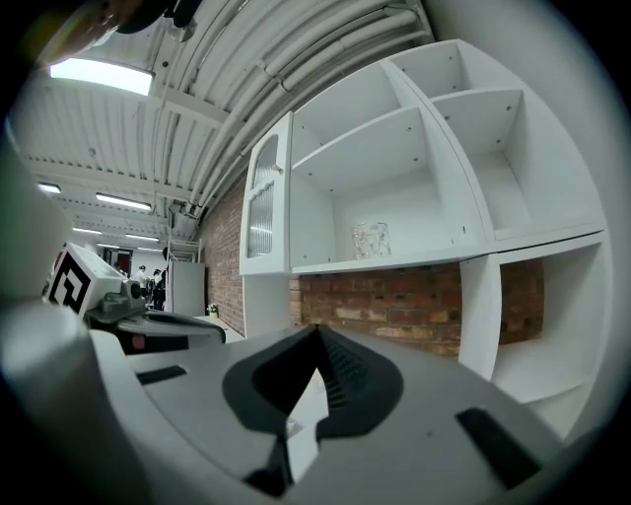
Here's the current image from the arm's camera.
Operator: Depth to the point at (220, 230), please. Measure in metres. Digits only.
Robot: 1.92
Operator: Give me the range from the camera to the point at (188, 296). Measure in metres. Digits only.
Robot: 1.85
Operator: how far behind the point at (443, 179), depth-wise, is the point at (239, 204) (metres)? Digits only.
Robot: 1.28
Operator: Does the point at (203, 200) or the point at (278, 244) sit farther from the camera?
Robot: point at (203, 200)
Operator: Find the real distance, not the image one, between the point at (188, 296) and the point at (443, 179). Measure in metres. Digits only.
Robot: 2.92
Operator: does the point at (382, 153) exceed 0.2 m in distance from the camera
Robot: yes
